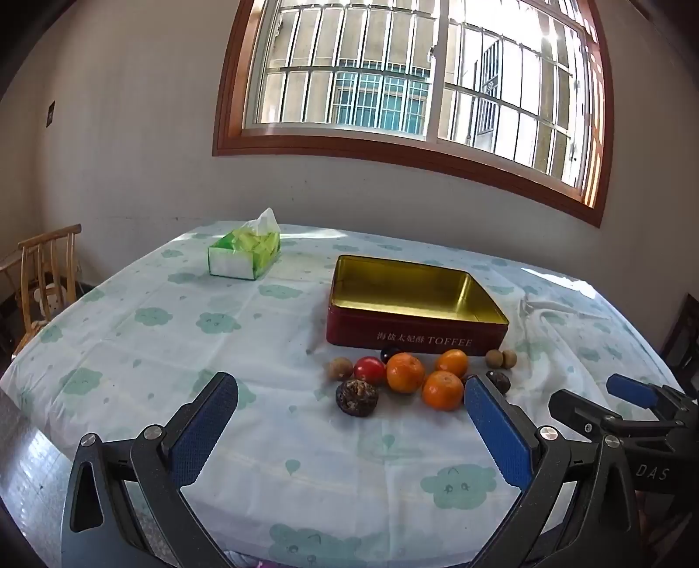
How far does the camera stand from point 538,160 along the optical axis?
2.806 feet

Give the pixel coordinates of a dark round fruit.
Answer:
[390,352]

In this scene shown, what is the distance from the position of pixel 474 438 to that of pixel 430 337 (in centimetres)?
13.2

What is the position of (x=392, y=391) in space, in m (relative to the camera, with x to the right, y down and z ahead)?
(0.042, 0.096, 0.258)

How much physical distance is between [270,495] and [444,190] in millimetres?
876

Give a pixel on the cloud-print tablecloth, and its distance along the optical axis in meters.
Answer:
(153,332), 0.275 meters

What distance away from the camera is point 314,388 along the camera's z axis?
0.819 feet

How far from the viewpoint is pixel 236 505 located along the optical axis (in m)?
0.13

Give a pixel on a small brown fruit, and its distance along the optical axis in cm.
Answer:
(340,368), 25.5 cm

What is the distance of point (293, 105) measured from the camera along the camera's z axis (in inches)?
34.84

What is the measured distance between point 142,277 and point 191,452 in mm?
482

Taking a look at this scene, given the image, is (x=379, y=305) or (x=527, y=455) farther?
(x=379, y=305)

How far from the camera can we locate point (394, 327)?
0.991ft

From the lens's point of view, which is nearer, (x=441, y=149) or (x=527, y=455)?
(x=527, y=455)

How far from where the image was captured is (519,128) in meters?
0.81

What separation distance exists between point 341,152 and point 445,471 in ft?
2.76

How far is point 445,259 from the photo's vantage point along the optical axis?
2.175ft

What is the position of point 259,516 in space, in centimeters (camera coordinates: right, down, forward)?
(-6.3, 15.1, 13.0)

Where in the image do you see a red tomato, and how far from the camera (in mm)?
[369,369], 252 mm

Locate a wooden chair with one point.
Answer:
(39, 271)

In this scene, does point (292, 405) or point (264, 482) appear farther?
point (292, 405)

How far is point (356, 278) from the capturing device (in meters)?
0.47

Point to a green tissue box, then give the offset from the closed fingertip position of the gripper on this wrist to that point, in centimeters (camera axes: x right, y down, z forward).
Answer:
[245,258], offset (-17.5, -9.7, 28.9)
